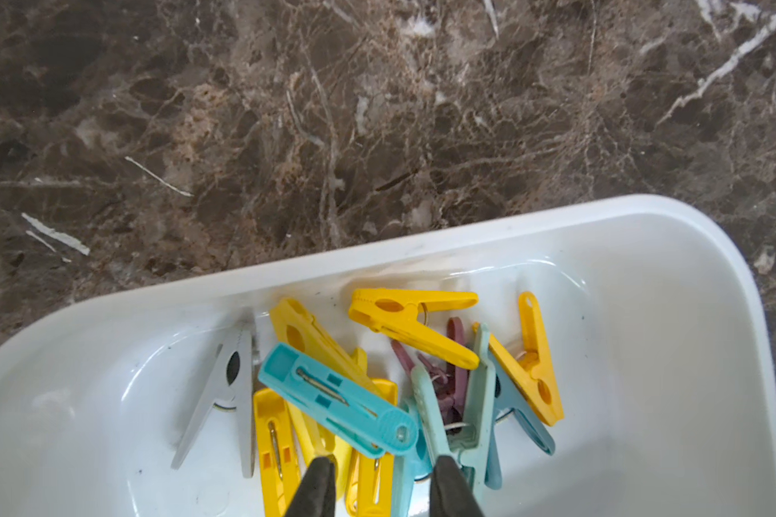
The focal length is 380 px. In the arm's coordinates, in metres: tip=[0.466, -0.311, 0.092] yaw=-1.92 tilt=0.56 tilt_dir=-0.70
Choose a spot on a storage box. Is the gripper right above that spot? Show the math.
Storage box: pixel (669, 453)
Where the gripper would land: (361, 433)
Error right in the image ≈ 0.140 m
Error up in the image ≈ -0.026 m
Image right, in the arm's axes = (cos(yaw), sin(yaw)) = (cos(-1.92), sin(-1.92)) = (-0.342, -0.940)
Image up, in the arm's axes = (-sin(yaw), cos(yaw)) = (0.940, -0.342)
Move = error right · image right + error up · image up = 0.140 · (-0.342, -0.940) + (-0.026) · (0.940, -0.342) = (-0.072, -0.123) m
New position = tip + move = (0.466, -0.311) + (-0.072, -0.123) = (0.394, -0.434) m
Length of the move = √((-0.072)² + (-0.123)²) = 0.143 m
Lined up (within 0.02 m)? 0.143 ≥ 0.02, so no
